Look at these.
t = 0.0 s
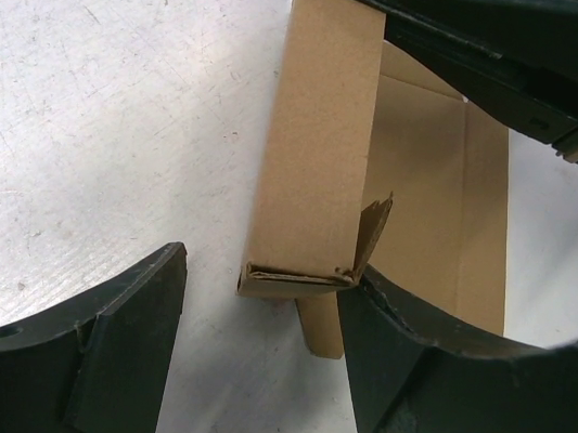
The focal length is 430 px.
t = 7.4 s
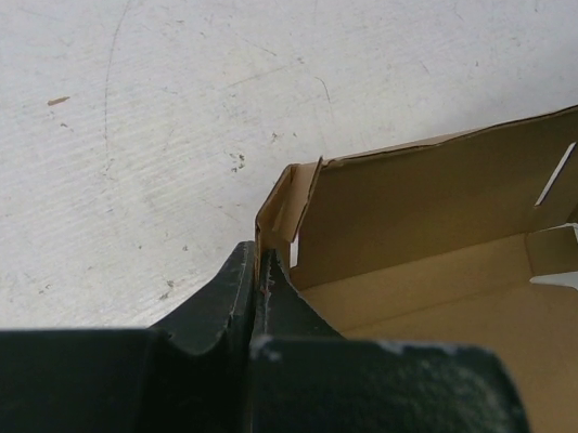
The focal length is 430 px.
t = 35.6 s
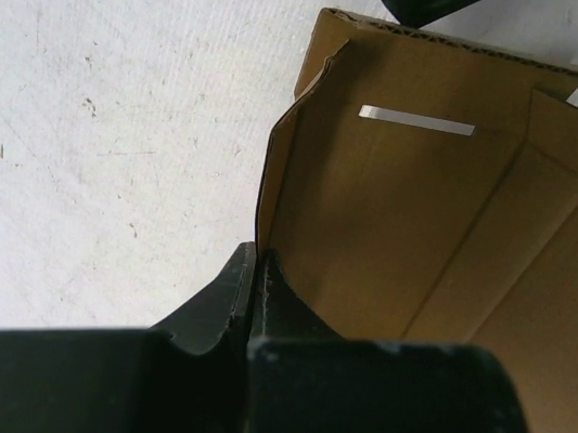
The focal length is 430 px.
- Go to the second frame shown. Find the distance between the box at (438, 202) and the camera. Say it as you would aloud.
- Nineteen centimetres.
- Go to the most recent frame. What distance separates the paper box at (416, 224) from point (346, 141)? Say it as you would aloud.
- Five centimetres.
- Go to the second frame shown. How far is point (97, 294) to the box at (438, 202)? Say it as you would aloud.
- Seventeen centimetres.
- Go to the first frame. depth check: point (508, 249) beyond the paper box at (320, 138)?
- Yes.
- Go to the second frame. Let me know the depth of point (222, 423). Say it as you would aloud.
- Six centimetres.
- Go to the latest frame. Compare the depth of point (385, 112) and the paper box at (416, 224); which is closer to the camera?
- Point (385, 112).
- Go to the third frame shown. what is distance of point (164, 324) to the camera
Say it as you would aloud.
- Eight centimetres.
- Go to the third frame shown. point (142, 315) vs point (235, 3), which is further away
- Point (142, 315).
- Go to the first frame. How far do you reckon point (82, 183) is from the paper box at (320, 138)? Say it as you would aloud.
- Eleven centimetres.
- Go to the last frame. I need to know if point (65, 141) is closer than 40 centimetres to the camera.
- Yes.
